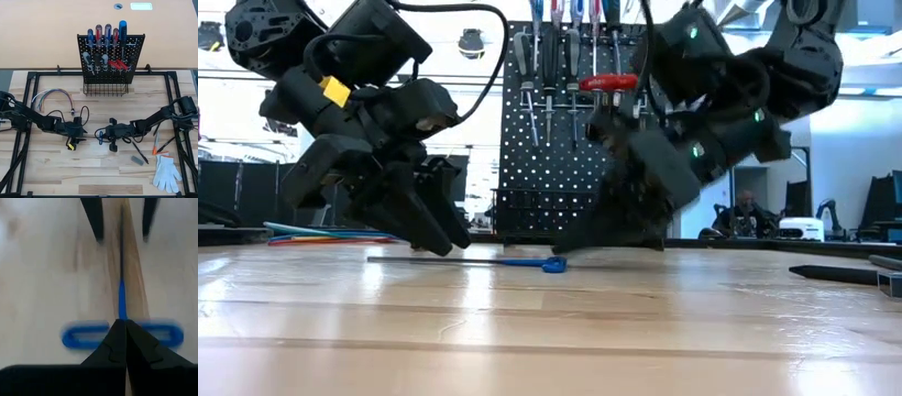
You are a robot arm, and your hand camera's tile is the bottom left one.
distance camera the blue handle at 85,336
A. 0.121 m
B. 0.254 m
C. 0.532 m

A.

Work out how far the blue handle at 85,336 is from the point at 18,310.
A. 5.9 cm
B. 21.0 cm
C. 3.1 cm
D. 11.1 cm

A.

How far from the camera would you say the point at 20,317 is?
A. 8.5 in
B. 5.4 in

B.

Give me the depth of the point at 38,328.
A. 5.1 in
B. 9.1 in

A.

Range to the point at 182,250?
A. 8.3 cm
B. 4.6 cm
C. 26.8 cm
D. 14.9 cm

D.

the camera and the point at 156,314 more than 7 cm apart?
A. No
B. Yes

B.

